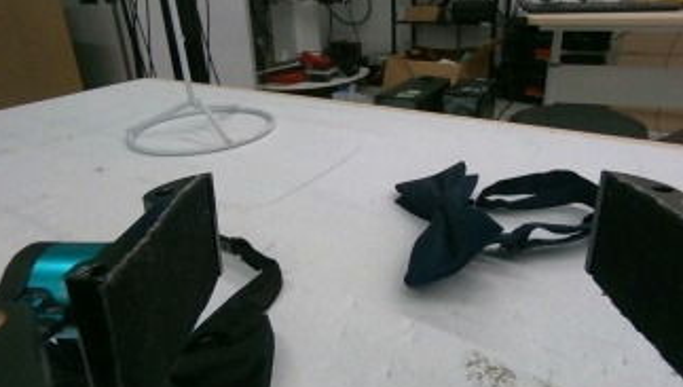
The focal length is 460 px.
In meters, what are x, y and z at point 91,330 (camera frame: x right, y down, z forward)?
(-0.033, 0.018, 0.062)

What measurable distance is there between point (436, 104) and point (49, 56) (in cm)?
151.1

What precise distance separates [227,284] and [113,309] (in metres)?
0.17

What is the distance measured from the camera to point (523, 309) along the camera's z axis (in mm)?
199

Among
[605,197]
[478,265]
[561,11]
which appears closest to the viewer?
[605,197]

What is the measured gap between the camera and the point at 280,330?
0.20 m

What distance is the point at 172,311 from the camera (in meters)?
0.08

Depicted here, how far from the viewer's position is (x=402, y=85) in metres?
1.81

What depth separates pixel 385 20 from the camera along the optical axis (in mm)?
3397

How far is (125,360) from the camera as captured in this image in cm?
6.6

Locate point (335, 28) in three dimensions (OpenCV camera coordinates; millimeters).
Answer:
(-47, -1312, 3613)

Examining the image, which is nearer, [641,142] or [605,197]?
[605,197]

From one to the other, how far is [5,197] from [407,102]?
1.43 metres

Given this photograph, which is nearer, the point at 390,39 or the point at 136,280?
the point at 136,280

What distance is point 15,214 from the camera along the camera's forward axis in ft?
1.01

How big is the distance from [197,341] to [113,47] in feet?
7.20

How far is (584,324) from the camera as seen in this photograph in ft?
0.62

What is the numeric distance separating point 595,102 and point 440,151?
5.395ft

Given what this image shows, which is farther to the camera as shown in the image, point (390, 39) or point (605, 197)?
point (390, 39)

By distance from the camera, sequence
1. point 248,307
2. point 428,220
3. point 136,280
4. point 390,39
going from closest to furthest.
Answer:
point 136,280 < point 248,307 < point 428,220 < point 390,39

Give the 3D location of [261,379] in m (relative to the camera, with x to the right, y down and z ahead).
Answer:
(-0.027, 0.063, 0.159)

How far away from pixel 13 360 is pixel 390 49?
11.884ft

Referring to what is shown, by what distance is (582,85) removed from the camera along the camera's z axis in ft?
5.58
